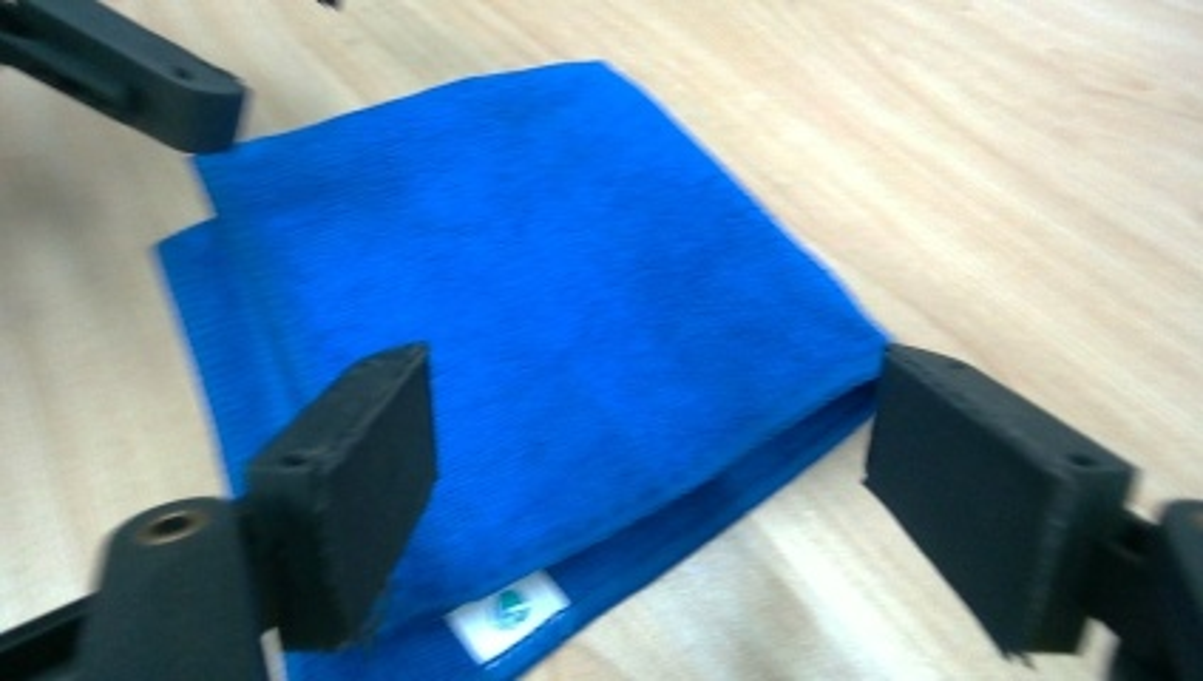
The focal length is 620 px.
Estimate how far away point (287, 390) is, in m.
0.15
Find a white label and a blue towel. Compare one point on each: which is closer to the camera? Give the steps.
White label: at (489, 622), depth ≈ 12.9 cm
Blue towel: at (497, 219), depth ≈ 17.7 cm
Comparison: 12.9 < 17.7
Answer: white label
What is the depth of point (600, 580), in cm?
13.5
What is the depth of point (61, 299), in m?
0.19
